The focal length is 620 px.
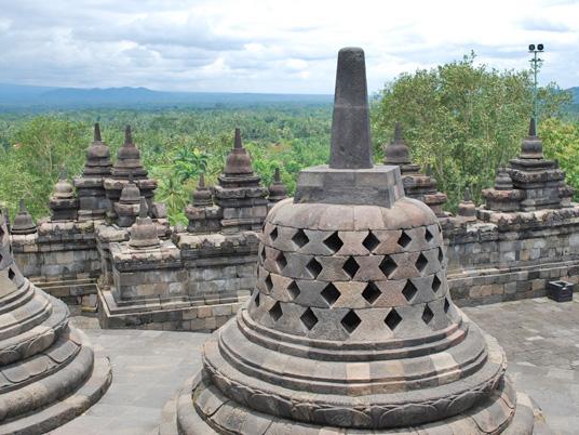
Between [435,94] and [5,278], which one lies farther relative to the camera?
[435,94]

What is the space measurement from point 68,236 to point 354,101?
10706 mm

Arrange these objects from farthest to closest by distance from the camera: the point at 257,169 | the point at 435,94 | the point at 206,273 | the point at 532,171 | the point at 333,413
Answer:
the point at 257,169, the point at 435,94, the point at 532,171, the point at 206,273, the point at 333,413

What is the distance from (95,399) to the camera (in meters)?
7.83

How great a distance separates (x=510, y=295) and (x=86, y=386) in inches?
435

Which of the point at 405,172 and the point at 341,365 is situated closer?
the point at 341,365

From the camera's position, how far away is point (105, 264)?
46.1ft

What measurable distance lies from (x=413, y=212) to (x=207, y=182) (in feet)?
122

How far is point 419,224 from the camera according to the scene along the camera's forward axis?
5715 mm

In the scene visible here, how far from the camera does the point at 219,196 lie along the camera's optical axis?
14.5m

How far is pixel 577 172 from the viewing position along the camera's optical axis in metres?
30.8

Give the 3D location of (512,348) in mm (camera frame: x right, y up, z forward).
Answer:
(4387, -2582, 12219)

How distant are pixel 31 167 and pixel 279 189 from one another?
2701cm

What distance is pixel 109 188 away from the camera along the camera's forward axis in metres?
15.4

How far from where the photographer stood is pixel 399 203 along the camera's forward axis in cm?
584

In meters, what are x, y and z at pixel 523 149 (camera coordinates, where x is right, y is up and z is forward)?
(6.08, 1.75, 16.15)

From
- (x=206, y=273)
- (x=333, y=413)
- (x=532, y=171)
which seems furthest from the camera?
(x=532, y=171)

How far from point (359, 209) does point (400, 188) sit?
752mm

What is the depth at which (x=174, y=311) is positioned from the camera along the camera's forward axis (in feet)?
43.2

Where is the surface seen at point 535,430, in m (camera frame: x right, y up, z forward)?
(2.32, -2.00, 5.86)

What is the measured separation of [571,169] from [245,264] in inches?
911

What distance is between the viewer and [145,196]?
1616 cm

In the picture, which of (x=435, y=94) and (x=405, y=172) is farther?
(x=435, y=94)
